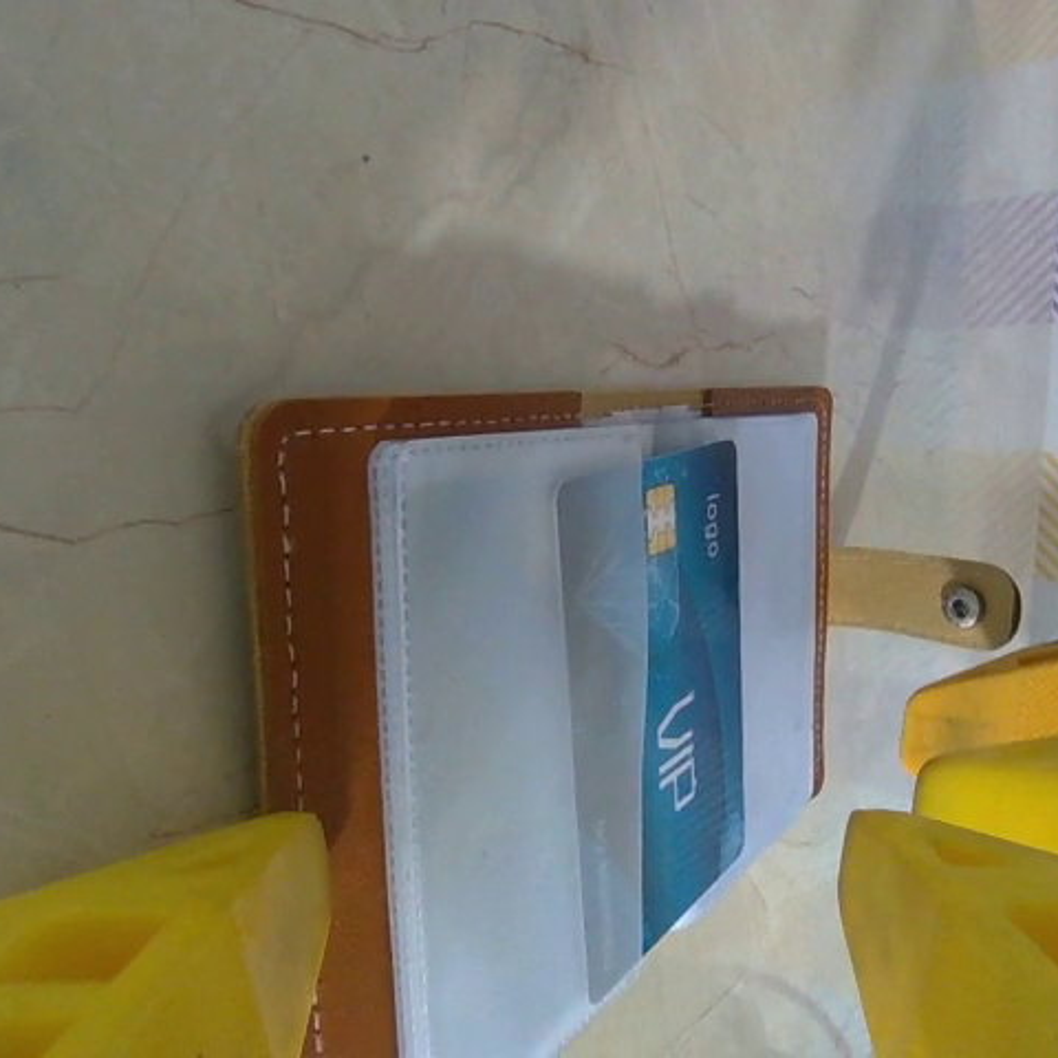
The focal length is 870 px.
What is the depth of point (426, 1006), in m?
0.108
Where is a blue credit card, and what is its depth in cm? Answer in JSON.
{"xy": [693, 783], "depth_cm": 15.9}
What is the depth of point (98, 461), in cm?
8.1
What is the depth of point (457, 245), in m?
0.116
